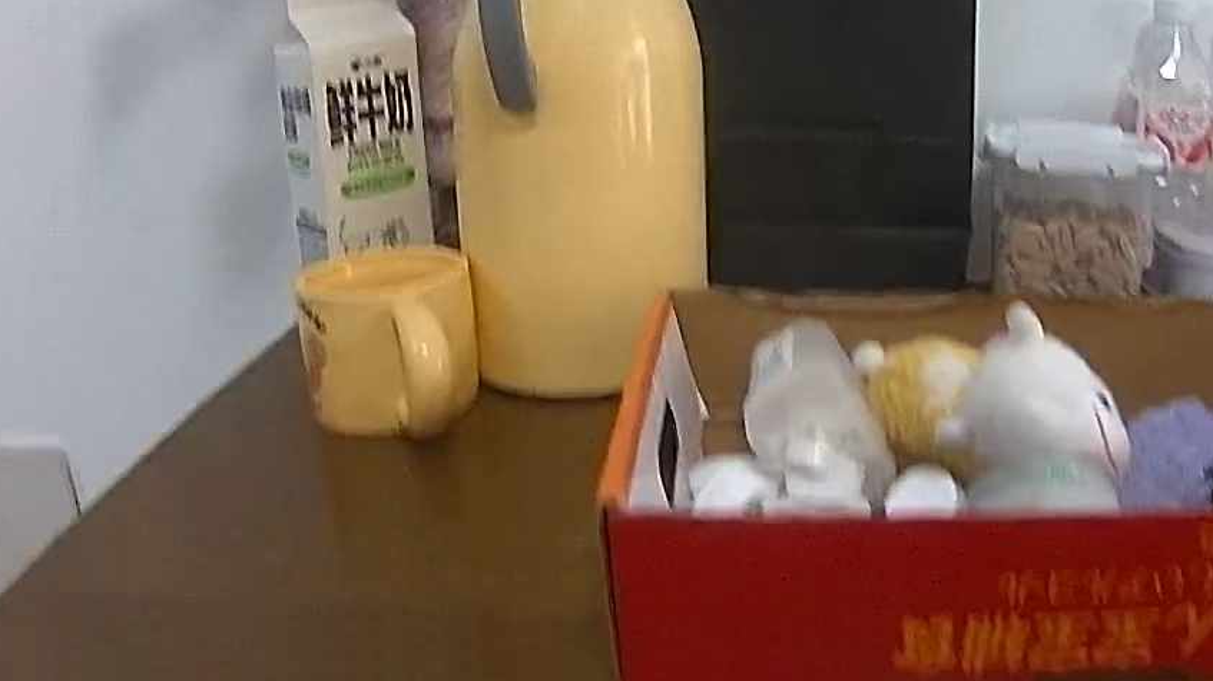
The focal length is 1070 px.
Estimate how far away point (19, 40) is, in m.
0.726
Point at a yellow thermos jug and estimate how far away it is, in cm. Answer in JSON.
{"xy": [582, 77], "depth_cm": 50.7}
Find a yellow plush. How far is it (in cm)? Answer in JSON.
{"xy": [915, 381], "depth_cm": 42.5}
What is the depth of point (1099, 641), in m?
0.326
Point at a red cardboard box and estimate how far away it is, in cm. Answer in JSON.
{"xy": [725, 607], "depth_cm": 31.8}
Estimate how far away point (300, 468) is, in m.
0.495
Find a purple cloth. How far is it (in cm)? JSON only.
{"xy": [1179, 439], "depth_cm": 43.6}
